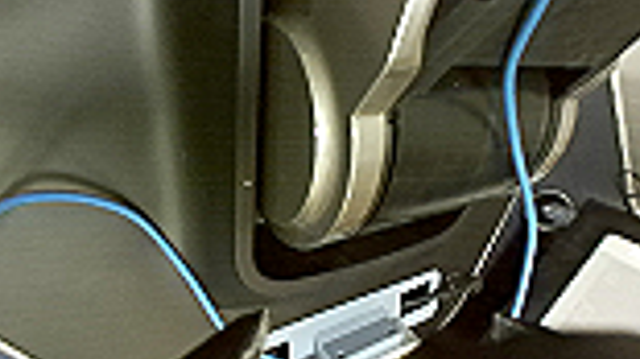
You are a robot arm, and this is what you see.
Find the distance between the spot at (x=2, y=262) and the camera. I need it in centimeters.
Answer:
Approximately 16.2 centimeters.
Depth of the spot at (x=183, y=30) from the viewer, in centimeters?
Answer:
It's about 17.3 centimeters away.
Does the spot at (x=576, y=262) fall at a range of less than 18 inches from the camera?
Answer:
no
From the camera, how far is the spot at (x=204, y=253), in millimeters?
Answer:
The spot at (x=204, y=253) sits about 212 millimeters away.
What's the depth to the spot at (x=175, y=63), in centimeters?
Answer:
Depth: 17.8 centimeters.
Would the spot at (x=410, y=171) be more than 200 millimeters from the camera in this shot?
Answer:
no
